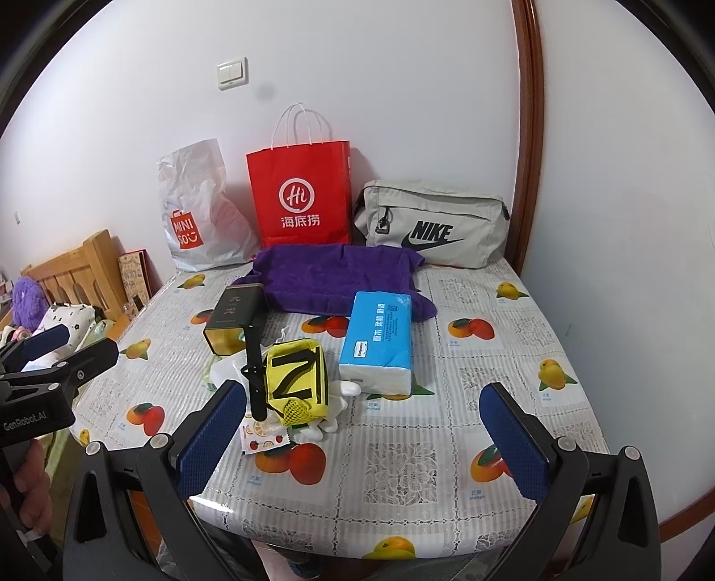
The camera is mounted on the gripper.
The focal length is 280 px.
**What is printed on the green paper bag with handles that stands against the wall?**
The paper bag is red, not green, and it has a white "Hi" logo with Chinese characters below it.

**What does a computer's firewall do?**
It monitors network traffic and blocks connections that its rules don't allow.

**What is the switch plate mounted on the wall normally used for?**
Turning lights on and off.

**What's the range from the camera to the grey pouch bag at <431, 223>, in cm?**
About 58.3 centimeters.

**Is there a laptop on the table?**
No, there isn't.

